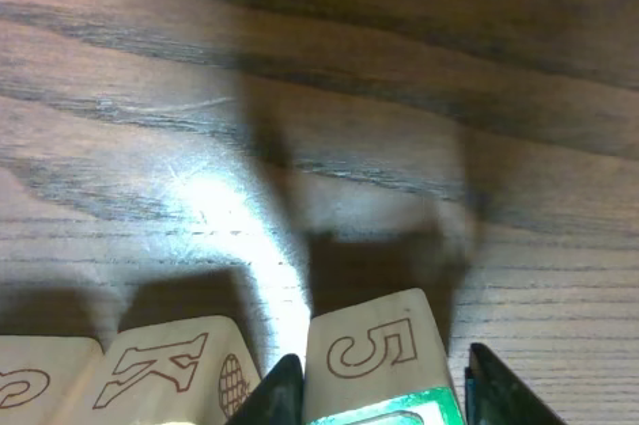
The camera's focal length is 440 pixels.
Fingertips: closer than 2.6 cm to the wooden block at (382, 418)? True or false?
true
